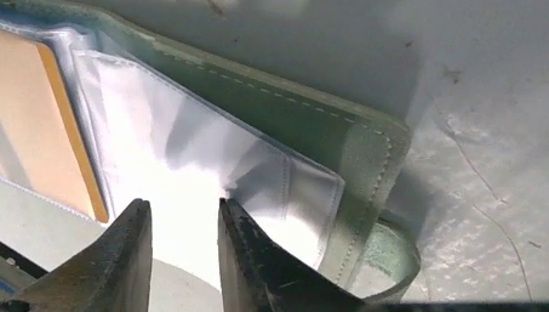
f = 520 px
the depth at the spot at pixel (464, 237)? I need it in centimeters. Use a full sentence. Seen from the camera, the spot at pixel (464, 237) lies at a depth of 13.4 cm.
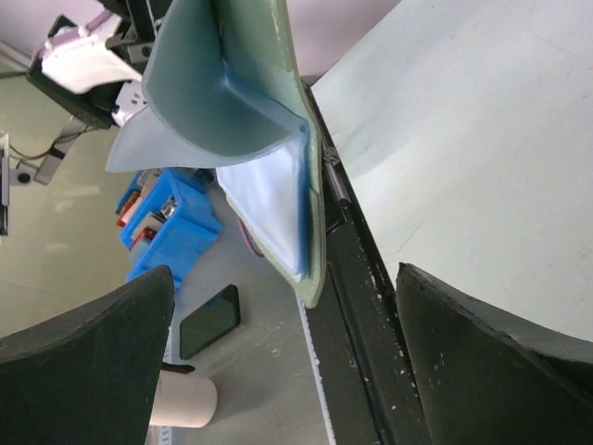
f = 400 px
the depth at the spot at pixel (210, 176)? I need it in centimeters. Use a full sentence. Seen from the camera, the spot at pixel (210, 176) lies at a depth of 93.9 cm.
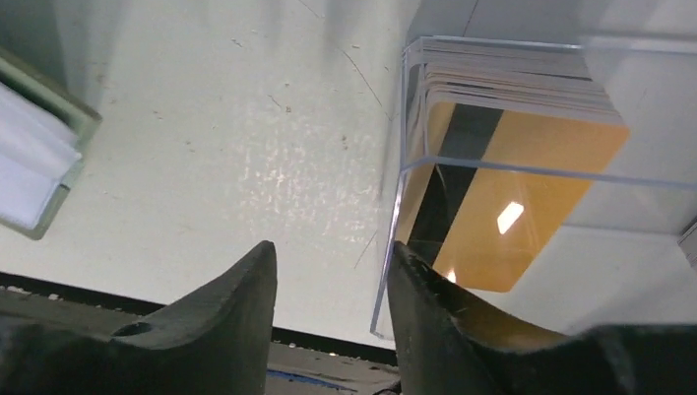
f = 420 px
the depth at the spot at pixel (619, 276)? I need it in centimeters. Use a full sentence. Seen from the camera, the spot at pixel (619, 276) lies at a depth of 22.8 cm.
